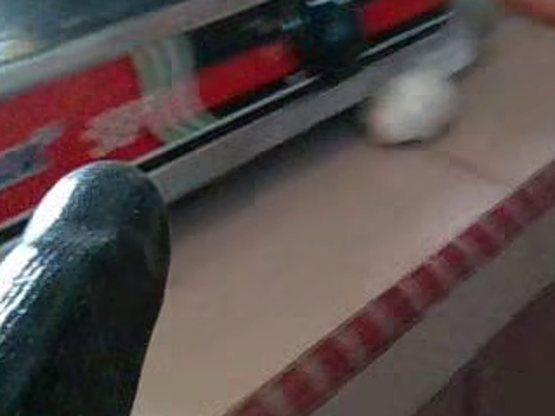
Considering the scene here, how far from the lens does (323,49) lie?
1.141 ft

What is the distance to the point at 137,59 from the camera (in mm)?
311

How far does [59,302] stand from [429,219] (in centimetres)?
27.3

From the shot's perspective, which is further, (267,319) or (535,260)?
(535,260)

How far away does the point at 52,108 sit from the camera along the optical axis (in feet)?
0.96

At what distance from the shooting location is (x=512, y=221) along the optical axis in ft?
1.06

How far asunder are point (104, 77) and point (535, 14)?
1.082 ft

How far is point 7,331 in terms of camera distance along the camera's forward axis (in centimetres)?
6.6

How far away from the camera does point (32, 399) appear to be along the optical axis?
0.06 meters

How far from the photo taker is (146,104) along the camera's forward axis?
31.1 cm

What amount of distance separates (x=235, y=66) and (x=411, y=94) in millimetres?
96

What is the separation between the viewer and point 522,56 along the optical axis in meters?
0.45

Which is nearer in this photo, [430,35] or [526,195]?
[526,195]

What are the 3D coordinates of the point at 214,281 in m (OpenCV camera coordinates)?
(-0.027, 0.032, 0.310)

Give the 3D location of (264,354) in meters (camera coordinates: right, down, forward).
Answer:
(-0.004, 0.056, 0.275)

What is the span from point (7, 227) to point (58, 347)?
0.23m

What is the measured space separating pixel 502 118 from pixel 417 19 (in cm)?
7.5

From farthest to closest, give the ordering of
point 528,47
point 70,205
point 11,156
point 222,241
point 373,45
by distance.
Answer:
point 528,47, point 373,45, point 222,241, point 11,156, point 70,205

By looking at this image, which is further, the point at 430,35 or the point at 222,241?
the point at 430,35

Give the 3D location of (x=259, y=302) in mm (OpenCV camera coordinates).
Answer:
(-7, 39, 297)

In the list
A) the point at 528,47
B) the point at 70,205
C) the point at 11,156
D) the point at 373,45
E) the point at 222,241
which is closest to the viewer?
the point at 70,205

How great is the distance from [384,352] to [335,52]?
0.15m

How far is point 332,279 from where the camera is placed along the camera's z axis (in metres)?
0.30
